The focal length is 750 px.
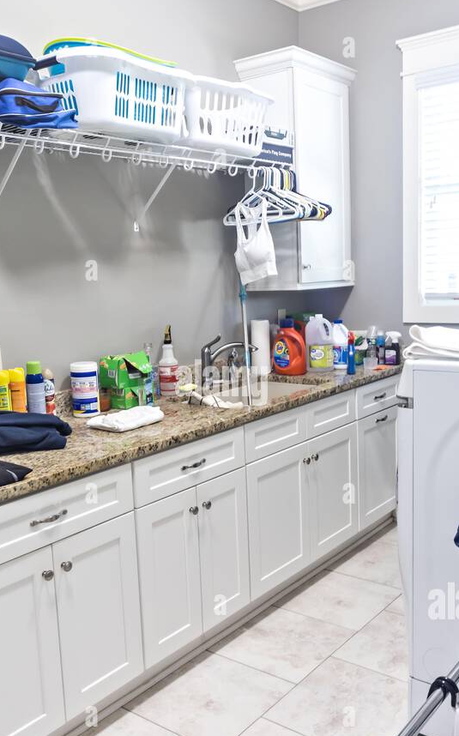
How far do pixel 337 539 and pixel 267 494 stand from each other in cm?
66

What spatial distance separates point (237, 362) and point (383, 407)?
77 centimetres

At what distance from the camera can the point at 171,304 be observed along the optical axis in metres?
3.31

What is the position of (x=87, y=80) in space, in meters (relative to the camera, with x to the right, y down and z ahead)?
(-0.45, -0.89, 2.42)

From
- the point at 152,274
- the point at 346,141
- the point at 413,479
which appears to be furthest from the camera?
the point at 346,141

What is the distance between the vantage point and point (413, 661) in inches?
82.5

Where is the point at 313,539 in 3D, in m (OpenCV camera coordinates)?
(0.36, 0.75, 3.23)

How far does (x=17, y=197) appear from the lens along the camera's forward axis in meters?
2.65

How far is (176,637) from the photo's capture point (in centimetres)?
248

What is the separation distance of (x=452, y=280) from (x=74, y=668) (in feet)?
8.44

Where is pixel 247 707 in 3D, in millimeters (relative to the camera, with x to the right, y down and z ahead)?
(58, 1087, 2343)

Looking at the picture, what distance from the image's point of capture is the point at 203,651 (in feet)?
8.85

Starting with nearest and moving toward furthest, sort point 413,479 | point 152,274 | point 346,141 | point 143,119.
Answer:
1. point 413,479
2. point 143,119
3. point 152,274
4. point 346,141

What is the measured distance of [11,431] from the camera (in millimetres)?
2175

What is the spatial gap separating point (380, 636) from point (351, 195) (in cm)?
227

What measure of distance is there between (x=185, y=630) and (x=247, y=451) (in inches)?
26.9

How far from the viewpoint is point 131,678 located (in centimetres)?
231

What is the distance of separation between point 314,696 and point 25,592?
104cm

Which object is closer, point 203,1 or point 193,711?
point 193,711

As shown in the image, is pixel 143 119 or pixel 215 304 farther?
pixel 215 304

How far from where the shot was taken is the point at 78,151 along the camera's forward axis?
2.65 metres

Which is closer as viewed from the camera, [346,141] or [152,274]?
[152,274]

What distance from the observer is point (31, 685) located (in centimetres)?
199
